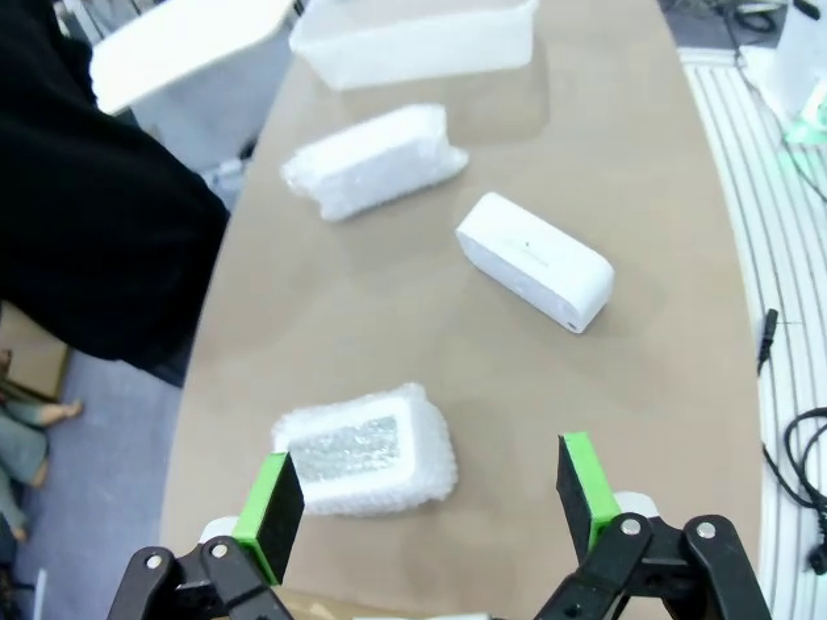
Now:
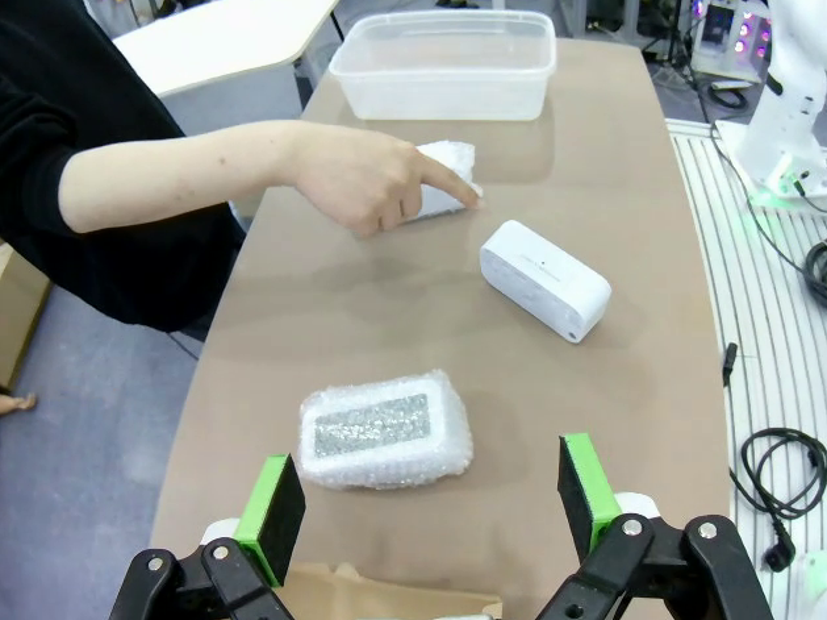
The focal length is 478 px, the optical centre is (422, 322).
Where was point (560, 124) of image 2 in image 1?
[555, 69]
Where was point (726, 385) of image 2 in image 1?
[765, 361]
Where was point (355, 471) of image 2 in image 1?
[330, 501]
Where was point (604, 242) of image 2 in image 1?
[610, 205]
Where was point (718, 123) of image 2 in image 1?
[743, 49]
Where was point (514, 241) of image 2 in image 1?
[493, 220]
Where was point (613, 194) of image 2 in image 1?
[620, 145]
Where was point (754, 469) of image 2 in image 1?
[798, 457]
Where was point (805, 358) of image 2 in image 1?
out of view
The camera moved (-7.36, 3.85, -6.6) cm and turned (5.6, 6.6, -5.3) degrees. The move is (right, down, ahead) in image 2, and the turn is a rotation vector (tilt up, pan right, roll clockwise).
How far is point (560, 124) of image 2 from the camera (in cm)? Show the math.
In image 1: (555, 69)
Lens distortion: too large to triangulate
Estimated depth ≈ 65.4 cm
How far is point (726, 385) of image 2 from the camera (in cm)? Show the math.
In image 1: (765, 361)
Lens distortion: too large to triangulate
Estimated depth ≈ 55.2 cm
